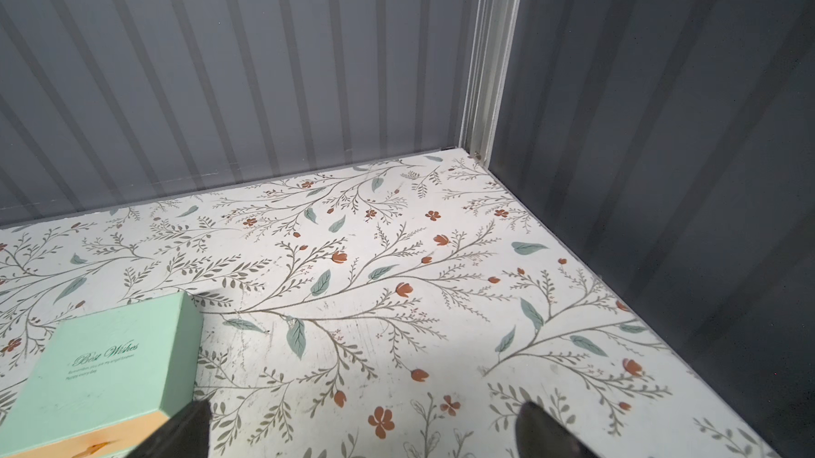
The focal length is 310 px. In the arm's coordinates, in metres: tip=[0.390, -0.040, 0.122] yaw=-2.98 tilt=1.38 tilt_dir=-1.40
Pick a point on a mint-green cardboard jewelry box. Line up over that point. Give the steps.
Mint-green cardboard jewelry box: at (111, 381)
Going straight down, the gripper lands: below the image
Error right in the image ≈ -0.161 m
Error up in the image ≈ 0.057 m
Image right, in the arm's axes = (cos(yaw), sin(yaw)) = (cos(-2.98), sin(-2.98)) = (-0.987, -0.161)
Image up, in the arm's axes = (-sin(yaw), cos(yaw)) = (0.161, -0.987)
Move = error right * image right + error up * image up = -0.161 * (-0.987, -0.161) + 0.057 * (0.161, -0.987) = (0.168, -0.030) m
New position = tip + move = (0.390, -0.040) + (0.168, -0.030) = (0.558, -0.070) m
Distance to move = sqrt(0.168^2 + (-0.030)^2) = 0.171 m
Lined up already (within 0.02 m)? 0.171 >= 0.02, so no
